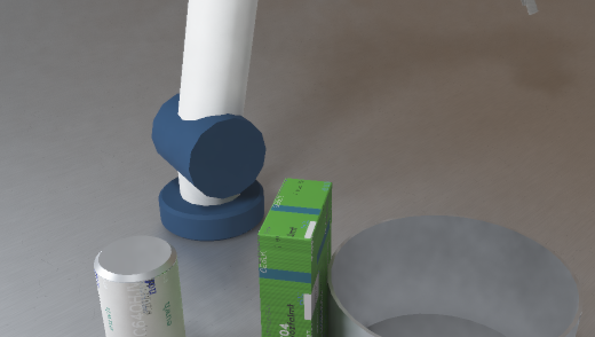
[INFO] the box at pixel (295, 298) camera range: 20.2 inches.
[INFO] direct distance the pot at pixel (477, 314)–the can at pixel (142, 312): 12.5 inches.
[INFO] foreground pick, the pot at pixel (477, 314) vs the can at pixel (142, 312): The can.
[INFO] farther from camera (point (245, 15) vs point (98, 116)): Point (98, 116).
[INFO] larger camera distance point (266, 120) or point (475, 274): Point (266, 120).
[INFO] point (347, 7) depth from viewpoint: 71.7 inches.
